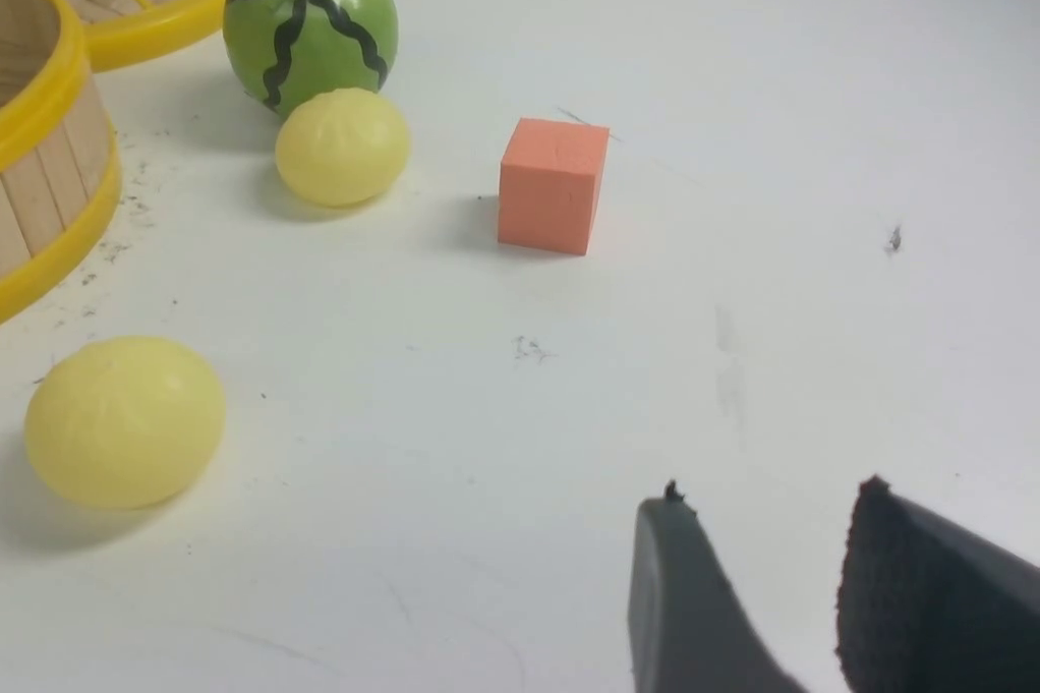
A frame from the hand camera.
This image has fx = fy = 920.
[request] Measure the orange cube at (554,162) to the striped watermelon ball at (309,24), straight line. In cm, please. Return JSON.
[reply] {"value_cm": 11.7}
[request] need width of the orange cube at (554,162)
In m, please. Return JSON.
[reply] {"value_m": 0.035}
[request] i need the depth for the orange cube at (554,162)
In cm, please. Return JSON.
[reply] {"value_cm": 32.3}
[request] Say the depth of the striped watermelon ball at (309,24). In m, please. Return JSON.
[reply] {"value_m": 0.365}
